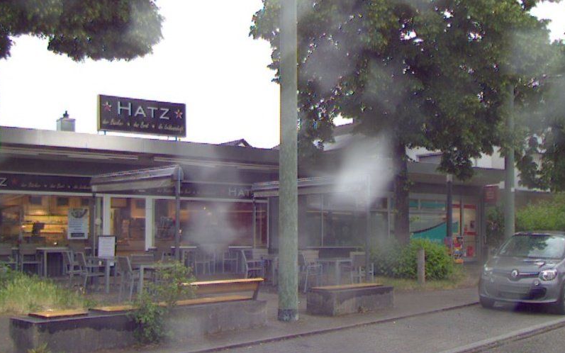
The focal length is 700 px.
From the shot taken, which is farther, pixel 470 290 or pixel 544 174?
pixel 544 174

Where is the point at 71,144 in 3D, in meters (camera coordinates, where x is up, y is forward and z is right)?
(0.84, 19.20, -5.90)

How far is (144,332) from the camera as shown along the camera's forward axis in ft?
29.3

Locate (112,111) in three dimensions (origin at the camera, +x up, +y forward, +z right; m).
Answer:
(1.80, 20.02, -4.93)

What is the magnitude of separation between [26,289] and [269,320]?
4976 mm

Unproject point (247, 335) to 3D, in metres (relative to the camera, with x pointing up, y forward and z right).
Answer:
(-2.11, 9.52, -0.50)

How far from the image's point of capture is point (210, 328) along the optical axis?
9.90m

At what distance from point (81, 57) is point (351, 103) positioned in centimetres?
751

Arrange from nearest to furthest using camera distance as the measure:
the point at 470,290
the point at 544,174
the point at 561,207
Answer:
1. the point at 470,290
2. the point at 544,174
3. the point at 561,207

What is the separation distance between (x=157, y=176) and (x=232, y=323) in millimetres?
4456

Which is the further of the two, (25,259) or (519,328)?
(25,259)

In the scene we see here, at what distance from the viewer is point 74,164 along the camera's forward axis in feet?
66.8

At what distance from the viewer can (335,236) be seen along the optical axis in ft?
86.1

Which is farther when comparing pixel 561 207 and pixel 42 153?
pixel 561 207

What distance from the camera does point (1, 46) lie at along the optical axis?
1549 centimetres

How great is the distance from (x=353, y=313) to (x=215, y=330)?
312 cm

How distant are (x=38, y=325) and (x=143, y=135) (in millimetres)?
12621

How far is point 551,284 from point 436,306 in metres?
2.20

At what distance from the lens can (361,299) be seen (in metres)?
13.0

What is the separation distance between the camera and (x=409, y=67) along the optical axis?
20.0 metres

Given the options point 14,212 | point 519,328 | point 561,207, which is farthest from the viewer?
point 561,207

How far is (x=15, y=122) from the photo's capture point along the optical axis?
59.2 feet

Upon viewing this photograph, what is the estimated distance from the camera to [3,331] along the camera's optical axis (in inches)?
321
